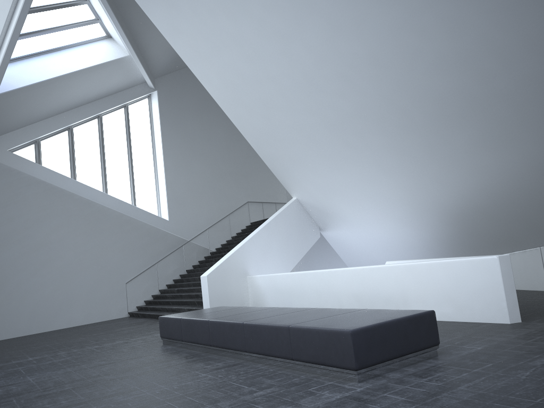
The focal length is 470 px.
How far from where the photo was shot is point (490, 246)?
41.2 ft

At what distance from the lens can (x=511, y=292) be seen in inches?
299

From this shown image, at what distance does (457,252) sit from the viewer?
45.7ft

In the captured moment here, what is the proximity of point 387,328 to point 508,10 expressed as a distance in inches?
189

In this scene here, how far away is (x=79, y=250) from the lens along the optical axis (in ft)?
55.8

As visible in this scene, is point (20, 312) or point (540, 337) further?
point (20, 312)

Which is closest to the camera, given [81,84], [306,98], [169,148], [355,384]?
[355,384]

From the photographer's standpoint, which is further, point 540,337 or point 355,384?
point 540,337

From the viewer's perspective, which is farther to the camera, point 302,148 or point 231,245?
point 231,245

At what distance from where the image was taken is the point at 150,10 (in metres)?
12.3

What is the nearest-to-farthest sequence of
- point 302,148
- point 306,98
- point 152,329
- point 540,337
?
1. point 540,337
2. point 306,98
3. point 152,329
4. point 302,148

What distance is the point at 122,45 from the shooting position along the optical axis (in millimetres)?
17348

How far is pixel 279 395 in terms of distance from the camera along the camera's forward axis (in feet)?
16.4

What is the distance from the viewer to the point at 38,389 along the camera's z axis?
6732mm

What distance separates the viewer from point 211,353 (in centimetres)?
793

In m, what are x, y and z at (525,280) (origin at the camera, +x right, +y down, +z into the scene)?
(6.36, 1.92, 11.81)

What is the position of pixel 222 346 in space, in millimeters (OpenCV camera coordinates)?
(-797, 2290, 7562)

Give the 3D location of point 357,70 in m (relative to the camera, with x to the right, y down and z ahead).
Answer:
(1.75, -2.72, 9.63)

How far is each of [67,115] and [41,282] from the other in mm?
6207

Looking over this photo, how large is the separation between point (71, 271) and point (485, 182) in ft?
44.8

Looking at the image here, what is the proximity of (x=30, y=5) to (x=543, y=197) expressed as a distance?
1277 centimetres

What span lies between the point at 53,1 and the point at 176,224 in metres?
9.70

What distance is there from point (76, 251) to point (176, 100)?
8555 millimetres
